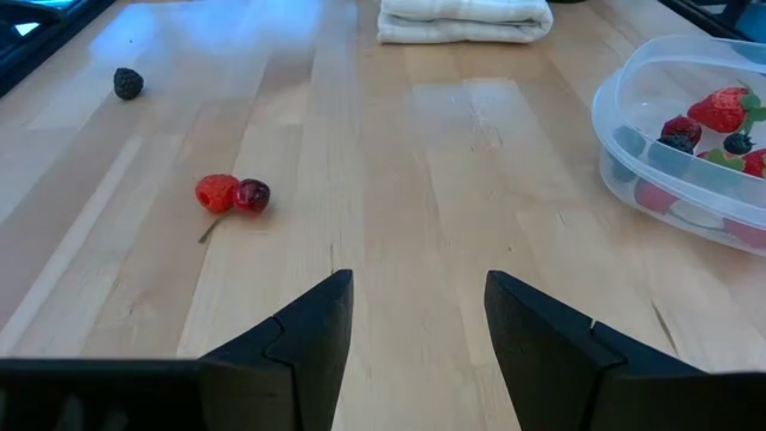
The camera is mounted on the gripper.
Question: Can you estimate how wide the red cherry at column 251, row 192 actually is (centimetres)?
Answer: 2 centimetres.

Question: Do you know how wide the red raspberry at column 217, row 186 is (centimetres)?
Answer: 2 centimetres.

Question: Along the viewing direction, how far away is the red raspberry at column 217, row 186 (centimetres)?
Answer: 24 centimetres.

